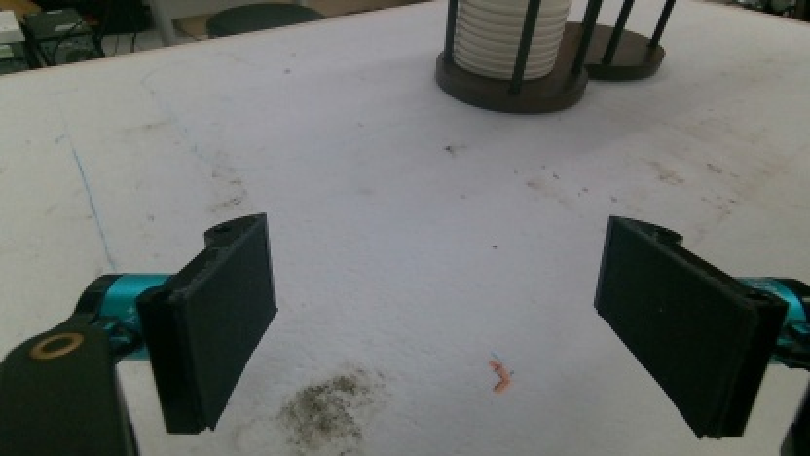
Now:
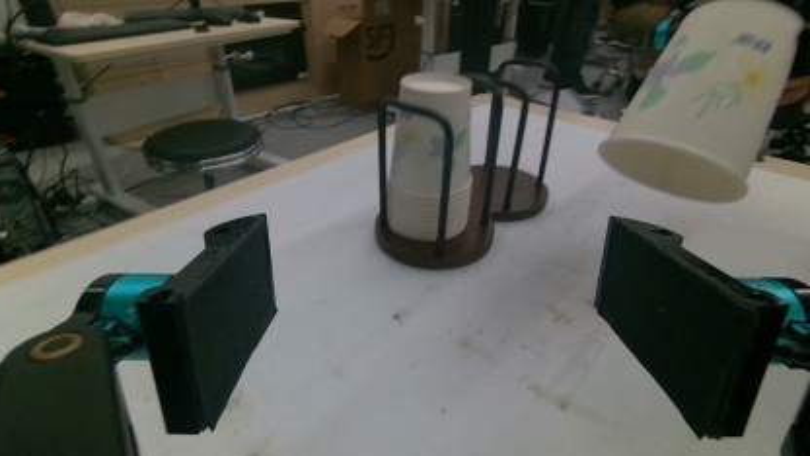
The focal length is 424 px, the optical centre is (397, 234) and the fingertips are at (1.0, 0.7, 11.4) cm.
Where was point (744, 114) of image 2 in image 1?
out of view
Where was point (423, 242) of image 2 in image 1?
[494, 79]
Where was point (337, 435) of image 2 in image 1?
[354, 250]
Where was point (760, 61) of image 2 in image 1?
out of view
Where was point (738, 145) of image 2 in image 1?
out of view
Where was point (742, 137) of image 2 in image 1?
out of view
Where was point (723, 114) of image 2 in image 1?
out of view
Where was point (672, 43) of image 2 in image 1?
out of view
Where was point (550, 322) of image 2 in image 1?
[653, 179]
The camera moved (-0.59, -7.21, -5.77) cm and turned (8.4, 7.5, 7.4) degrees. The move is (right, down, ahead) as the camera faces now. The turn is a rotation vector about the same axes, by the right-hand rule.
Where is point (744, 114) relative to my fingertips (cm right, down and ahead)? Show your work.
Match in image 1: out of view, so can't triangulate
Depth ≈ 18.9 cm
Right of the camera ≈ 15.7 cm
Down from the camera ≈ -5.4 cm
Offset = (right, down, depth) - fingertips = (15.7, -5.4, 18.9) - (1.0, 0.7, 11.4) = (14.7, -6.1, 7.5) cm
Between the fingers? no
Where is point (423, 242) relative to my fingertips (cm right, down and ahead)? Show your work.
Match in image 1: (494, 79)
Lens distortion: small
Corrected for the turn = (494, 79) rotated by (-8.4, -7.5, -7.4) degrees = (419, 141)
Shift in y = 141 - 242 = -101 px
Pixels from centre = 141 - 234 = -93 px
Depth = (focal length × move down - pixels from centre × move ahead) / shift = (424 × (-7.21) - (-93) × (-5.77)) / (-101) = (-3057.04 - 536.61) / (-101) = -3593.65 / (-101) = 35.6 cm
Right of the camera = (x - centre x) × depth / focal length = (423 - 397) × 35.6 / 424 = 2.2 cm
Down from the camera = (y - centre y) × depth / focal length = (242 - 234) × 35.6 / 424 = 0.7 cm
Offset = (right, down, depth) - fingertips = (2.2, 0.7, 35.6) - (1.0, 0.7, 11.4) = (1.2, 0.0, 24.2) cm
Between the fingers? no
